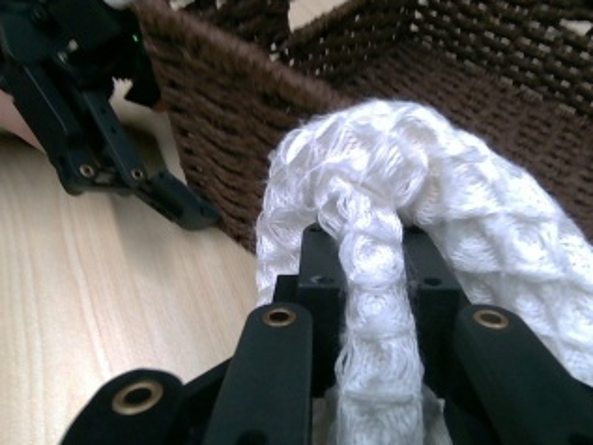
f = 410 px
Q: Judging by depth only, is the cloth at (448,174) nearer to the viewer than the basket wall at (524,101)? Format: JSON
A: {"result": true}
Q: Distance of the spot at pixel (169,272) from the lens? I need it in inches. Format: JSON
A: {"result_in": 9}
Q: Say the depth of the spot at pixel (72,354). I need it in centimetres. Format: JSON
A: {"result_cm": 19}
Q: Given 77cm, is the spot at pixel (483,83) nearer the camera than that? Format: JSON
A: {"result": true}
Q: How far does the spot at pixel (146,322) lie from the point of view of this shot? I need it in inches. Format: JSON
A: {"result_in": 8}
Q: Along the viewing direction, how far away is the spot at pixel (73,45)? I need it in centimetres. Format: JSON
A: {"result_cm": 19}
